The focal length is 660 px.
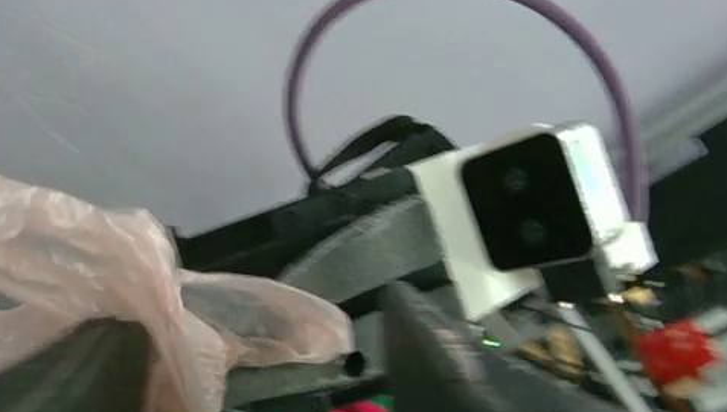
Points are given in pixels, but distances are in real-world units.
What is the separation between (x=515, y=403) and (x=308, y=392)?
0.112m

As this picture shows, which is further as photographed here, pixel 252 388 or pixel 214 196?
pixel 214 196

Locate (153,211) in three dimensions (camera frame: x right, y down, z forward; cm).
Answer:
(-24.9, 0.6, 75.2)

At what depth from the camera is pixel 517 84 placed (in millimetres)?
691

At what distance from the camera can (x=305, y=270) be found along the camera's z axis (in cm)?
18.9

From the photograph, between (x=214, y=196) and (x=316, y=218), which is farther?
(x=214, y=196)

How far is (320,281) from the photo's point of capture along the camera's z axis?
19.1 centimetres

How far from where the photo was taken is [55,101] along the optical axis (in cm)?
67.9

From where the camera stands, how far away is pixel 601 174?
0.222 meters

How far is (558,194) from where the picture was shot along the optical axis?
0.216 meters

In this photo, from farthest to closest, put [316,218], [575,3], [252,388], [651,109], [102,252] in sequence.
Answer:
1. [651,109]
2. [575,3]
3. [316,218]
4. [252,388]
5. [102,252]

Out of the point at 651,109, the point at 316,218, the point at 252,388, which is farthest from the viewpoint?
the point at 651,109

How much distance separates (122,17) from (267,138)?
0.193 metres

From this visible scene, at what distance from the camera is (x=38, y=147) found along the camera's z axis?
0.706 m

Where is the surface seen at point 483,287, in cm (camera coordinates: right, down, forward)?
(4.0, 2.8, 23.1)

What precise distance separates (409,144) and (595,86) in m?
0.453

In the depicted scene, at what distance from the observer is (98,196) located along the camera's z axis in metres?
0.741

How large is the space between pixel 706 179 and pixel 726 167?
25 mm

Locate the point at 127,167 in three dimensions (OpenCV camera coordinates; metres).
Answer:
(-0.270, -0.044, 0.722)

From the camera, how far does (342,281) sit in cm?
19.4

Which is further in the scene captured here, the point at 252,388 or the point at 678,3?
the point at 678,3

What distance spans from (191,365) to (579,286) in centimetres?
13.7

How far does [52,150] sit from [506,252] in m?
0.630
